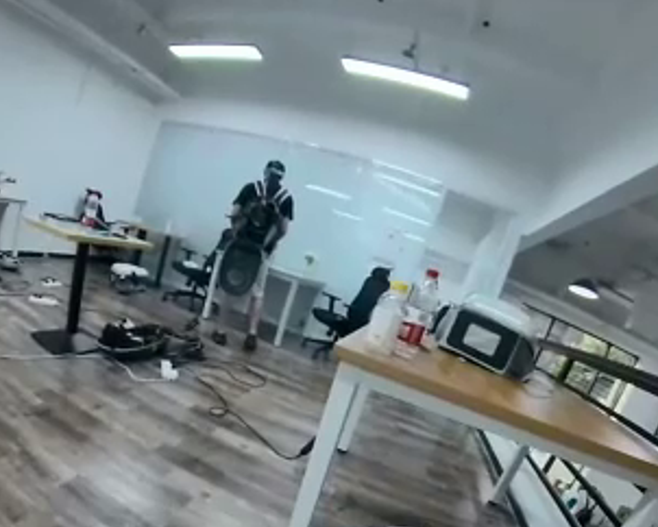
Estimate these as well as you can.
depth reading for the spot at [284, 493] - 4ft.
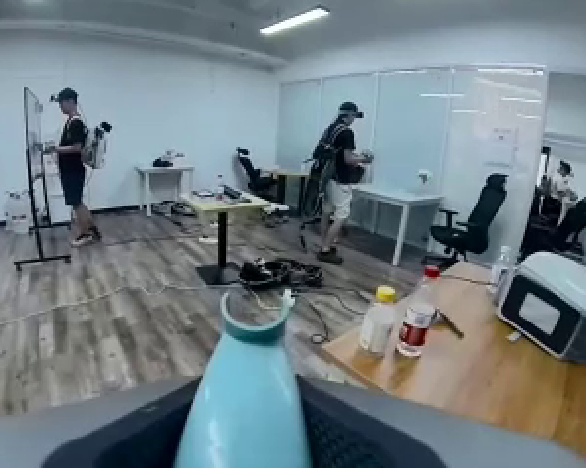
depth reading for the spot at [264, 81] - 18ft.
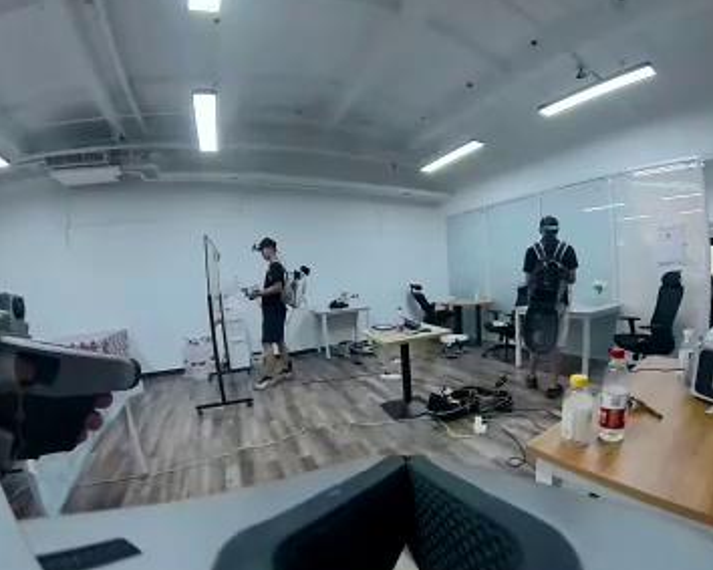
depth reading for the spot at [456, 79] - 12ft.
